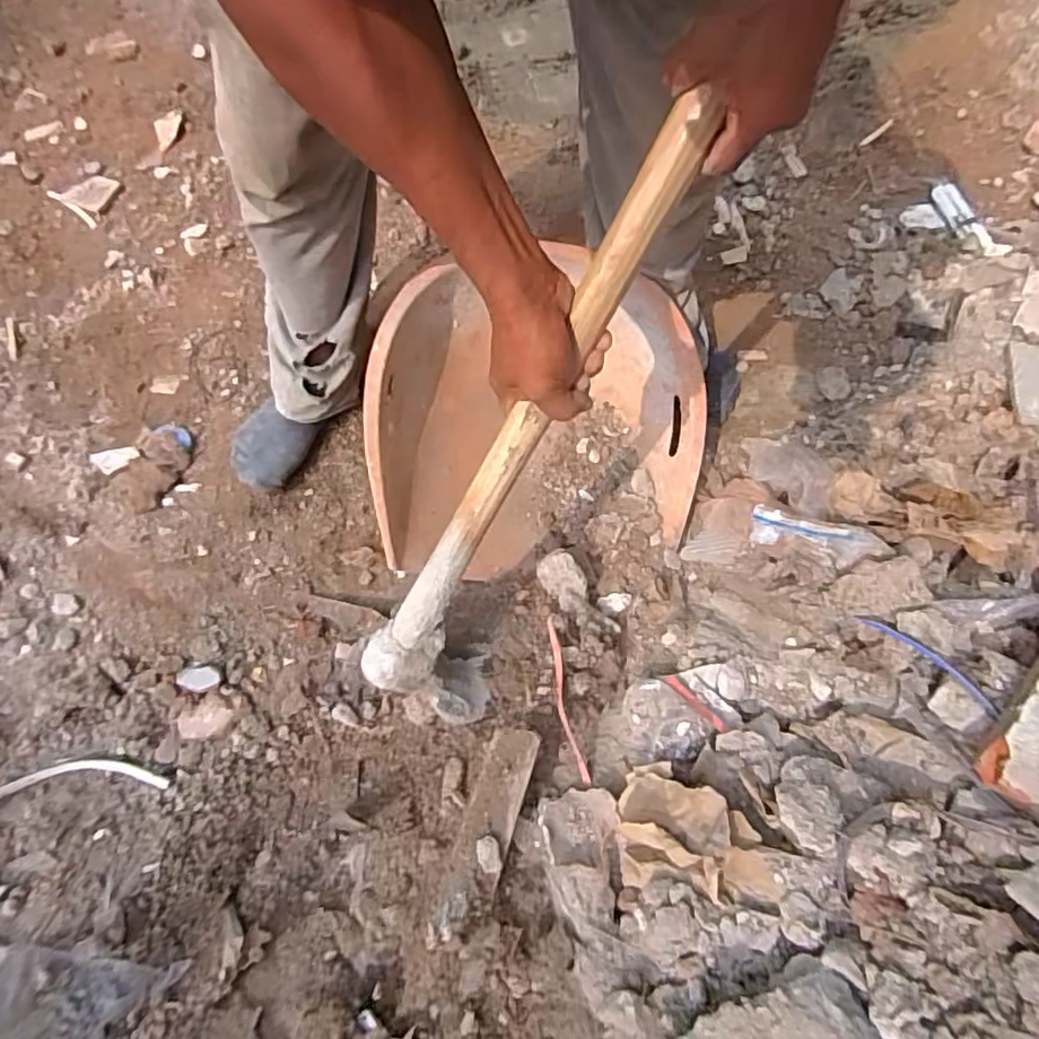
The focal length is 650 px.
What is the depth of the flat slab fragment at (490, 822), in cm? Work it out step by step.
Edges: (518, 729), (468, 896)
Real span ≈ 16.7 cm
Span in the image = √((518 - 468)² + (896 - 729)²) = 174 px
Depth = focal length × real span / span in the image = 650 × 16.7 / 174 = 62.4 cm
